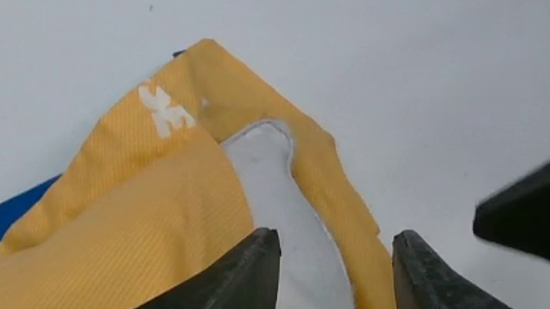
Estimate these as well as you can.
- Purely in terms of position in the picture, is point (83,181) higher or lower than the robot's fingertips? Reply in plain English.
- Point (83,181) is higher in the picture.
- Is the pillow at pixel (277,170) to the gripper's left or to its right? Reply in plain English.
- To reach the pillow at pixel (277,170), the hand has to go left.
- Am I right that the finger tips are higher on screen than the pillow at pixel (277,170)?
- No.
